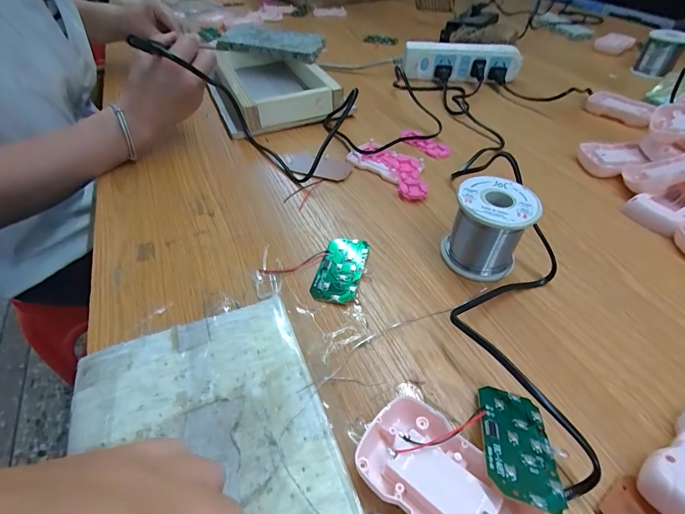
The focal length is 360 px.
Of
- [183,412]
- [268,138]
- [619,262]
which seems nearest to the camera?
[183,412]

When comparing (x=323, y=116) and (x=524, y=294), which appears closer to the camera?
(x=524, y=294)

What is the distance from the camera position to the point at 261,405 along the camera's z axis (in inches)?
8.66

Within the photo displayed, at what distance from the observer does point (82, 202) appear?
21.00 inches

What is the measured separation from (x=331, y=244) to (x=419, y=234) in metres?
0.086

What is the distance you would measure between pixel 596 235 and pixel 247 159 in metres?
0.395

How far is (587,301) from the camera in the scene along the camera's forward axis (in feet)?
0.944

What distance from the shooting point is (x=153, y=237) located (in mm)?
336

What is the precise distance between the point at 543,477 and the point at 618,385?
4.04 inches

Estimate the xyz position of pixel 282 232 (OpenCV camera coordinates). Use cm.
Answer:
(-5.7, -2.3, 34.2)

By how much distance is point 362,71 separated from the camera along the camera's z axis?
0.656 metres

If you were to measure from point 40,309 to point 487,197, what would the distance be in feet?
2.490

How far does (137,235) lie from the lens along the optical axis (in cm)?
34.1

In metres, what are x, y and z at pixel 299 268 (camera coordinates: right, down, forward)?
(-0.038, 0.010, 0.312)

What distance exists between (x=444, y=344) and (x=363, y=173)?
23.5 cm

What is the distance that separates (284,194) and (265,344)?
19.1 cm

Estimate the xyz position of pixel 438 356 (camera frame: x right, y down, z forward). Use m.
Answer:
(0.068, 0.070, 0.251)

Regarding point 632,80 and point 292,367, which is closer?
point 292,367

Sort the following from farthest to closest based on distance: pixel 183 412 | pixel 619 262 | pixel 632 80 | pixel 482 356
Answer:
pixel 632 80 → pixel 619 262 → pixel 482 356 → pixel 183 412

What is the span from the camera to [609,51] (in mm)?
741

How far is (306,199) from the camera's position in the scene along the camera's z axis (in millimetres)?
385

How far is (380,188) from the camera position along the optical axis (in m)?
0.399

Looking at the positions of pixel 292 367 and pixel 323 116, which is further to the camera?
pixel 323 116
